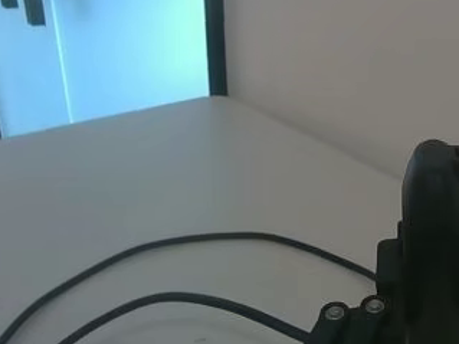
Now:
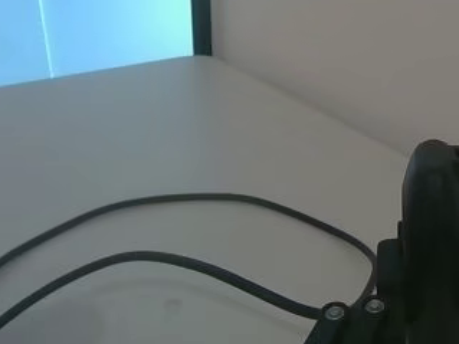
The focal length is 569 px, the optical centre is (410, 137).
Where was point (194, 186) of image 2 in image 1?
[215, 226]
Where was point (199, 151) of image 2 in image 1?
[218, 191]
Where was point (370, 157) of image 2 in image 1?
[383, 190]
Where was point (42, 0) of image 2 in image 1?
[61, 45]
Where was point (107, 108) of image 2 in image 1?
[129, 152]
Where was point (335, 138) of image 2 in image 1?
[349, 173]
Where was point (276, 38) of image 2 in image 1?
[288, 76]
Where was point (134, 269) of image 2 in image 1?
[161, 310]
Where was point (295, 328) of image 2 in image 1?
out of view
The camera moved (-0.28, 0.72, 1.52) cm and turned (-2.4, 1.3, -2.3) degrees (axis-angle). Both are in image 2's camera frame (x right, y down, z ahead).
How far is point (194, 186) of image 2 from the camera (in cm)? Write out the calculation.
Same point in image 1: (215, 226)
Lens distortion: small
With the camera's turn undone = (215, 226) rotated by (2.4, -1.3, 2.3) degrees = (199, 194)
Parallax in y = 194 − 186 = 8 px, too small to triangulate
Depth ≈ 40.4 cm
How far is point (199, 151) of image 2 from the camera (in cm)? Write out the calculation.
Same point in image 1: (218, 191)
Lens distortion: small
With the camera's turn undone = (218, 191) rotated by (2.4, -1.3, 2.3) degrees = (203, 159)
Parallax in y = 159 − 151 = 8 px, too small to triangulate
Depth ≈ 45.3 cm
